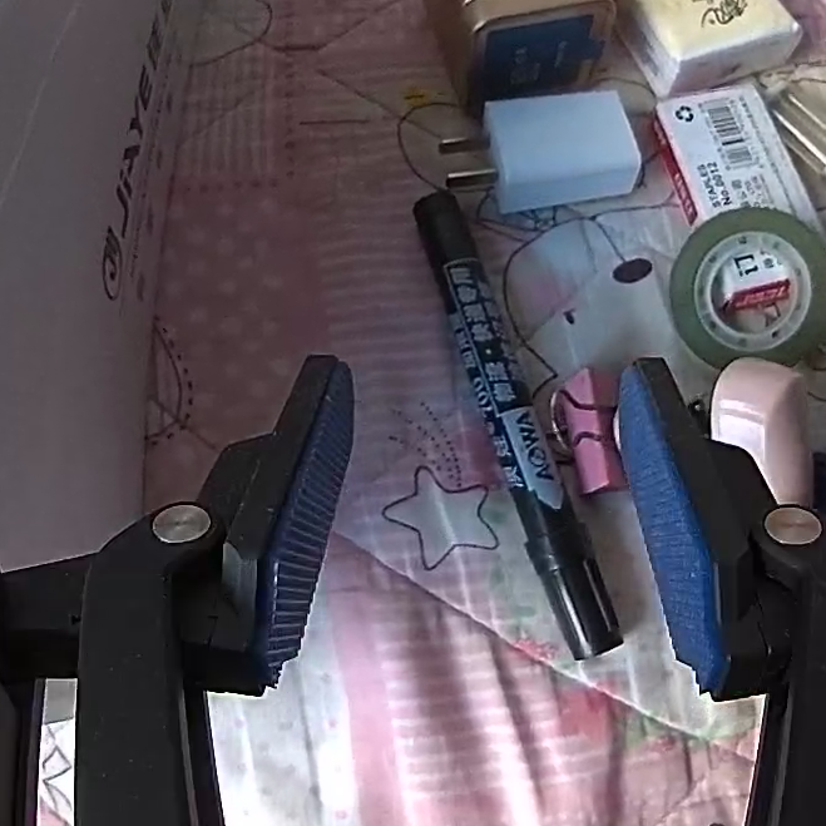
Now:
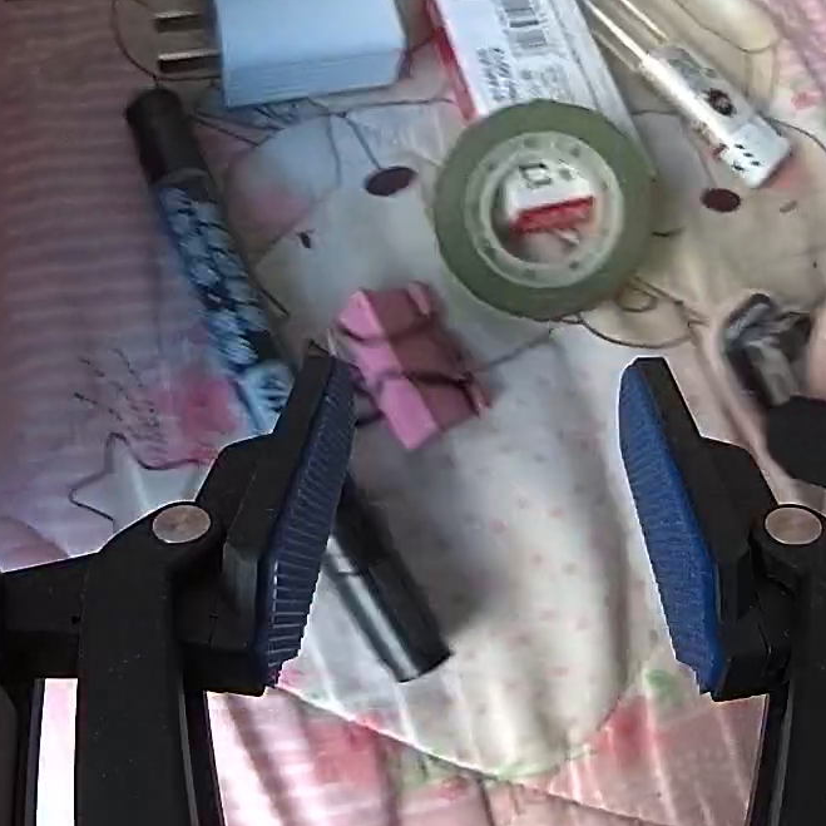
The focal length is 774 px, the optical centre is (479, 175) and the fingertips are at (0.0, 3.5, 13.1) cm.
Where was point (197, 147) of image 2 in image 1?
[474, 243]
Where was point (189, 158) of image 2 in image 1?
[465, 250]
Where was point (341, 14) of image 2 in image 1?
[590, 139]
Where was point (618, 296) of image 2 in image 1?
[809, 357]
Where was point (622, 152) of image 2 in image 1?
[810, 243]
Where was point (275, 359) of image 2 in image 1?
[527, 402]
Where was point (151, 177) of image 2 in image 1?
[435, 265]
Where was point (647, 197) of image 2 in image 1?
out of view
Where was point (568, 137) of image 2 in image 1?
[770, 234]
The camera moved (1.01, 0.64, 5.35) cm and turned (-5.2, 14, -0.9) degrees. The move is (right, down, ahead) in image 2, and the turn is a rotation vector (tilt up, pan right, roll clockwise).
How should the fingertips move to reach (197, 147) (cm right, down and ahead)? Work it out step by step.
In image 1: (474, 243)
Lens distortion: too large to triangulate
Depth ≈ 16.7 cm
Right of the camera ≈ -6.4 cm
Down from the camera ≈ -0.6 cm
From the fingertips = (right, down, depth) - fingertips = (-6.4, -0.6, 16.7) - (0.0, 3.5, 13.1) = (-6.4, -4.1, 3.6) cm
Is that point where the fingertips would close? no
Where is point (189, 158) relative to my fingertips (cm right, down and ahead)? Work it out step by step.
In image 1: (465, 250)
Lens distortion: too large to triangulate
Depth ≈ 16.1 cm
Right of the camera ≈ -6.3 cm
Down from the camera ≈ -0.4 cm
From the fingertips = (right, down, depth) - fingertips = (-6.3, -0.4, 16.1) - (0.0, 3.5, 13.1) = (-6.3, -3.9, 3.0) cm
Is that point where the fingertips would close? no
